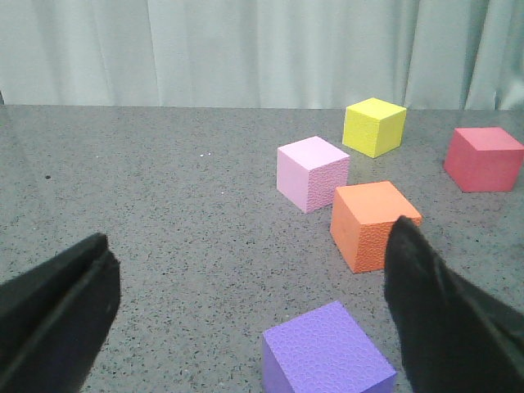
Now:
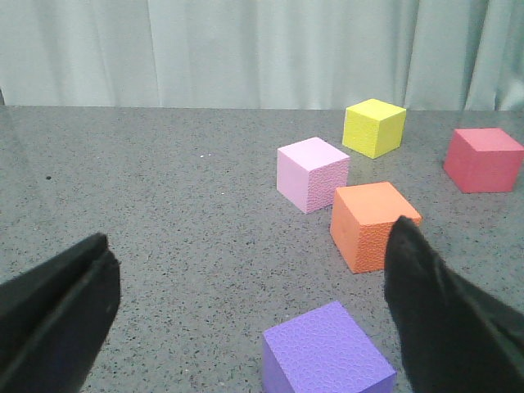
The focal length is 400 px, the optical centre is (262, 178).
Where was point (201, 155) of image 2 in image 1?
[201, 155]
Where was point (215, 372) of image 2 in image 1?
[215, 373]
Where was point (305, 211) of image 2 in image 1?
[305, 211]
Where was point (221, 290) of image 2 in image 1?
[221, 290]
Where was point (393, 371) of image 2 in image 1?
[393, 371]
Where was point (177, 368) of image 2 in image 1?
[176, 369]
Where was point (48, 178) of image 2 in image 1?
[48, 177]
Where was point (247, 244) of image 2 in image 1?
[247, 243]
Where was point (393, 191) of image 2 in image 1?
[393, 190]
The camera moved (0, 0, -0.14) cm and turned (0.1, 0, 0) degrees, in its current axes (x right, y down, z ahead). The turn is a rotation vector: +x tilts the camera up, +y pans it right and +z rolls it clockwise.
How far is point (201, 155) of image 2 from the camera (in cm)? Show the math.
Same point in image 1: (201, 155)
Lens distortion: small
With the camera's turn undone = (201, 155) rotated by (-0.1, 0, 0) degrees = (201, 156)
Disparity in y = 156 - 155 = 1 px, too small to triangulate
Depth by eye ≈ 58.8 cm
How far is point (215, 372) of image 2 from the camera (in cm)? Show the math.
Same point in image 1: (215, 373)
Lens distortion: small
With the camera's turn undone = (215, 373) rotated by (-0.1, 0, 0) degrees = (215, 374)
Disparity in y = 374 - 372 = 2 px, too small to triangulate
Depth by eye ≈ 30.0 cm
